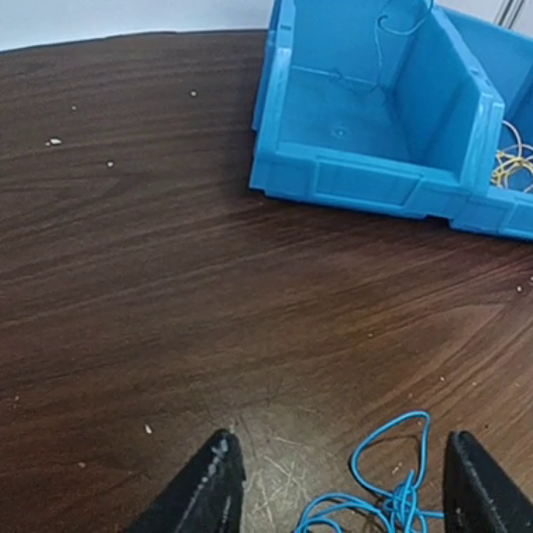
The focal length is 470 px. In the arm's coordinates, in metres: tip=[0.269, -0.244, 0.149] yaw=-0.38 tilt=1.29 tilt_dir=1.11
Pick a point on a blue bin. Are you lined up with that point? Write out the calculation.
Blue bin: at (384, 124)
Going straight down, the gripper lands: below the image
Error right in the image ≈ 0.073 m
Error up in the image ≈ 0.361 m
Image right, in the arm's axes = (cos(yaw), sin(yaw)) = (cos(-0.38), sin(-0.38)) = (0.929, -0.371)
Image up, in the arm's axes = (-sin(yaw), cos(yaw)) = (0.371, 0.929)
Move = error right · image right + error up · image up = 0.073 · (0.929, -0.371) + 0.361 · (0.371, 0.929) = (0.202, 0.308) m
New position = tip + move = (0.269, -0.244) + (0.202, 0.308) = (0.471, 0.064) m
Length of the move = √(0.202² + 0.308²) = 0.368 m
Lined up (within 0.02 m)? 0.368 ≥ 0.02, so no
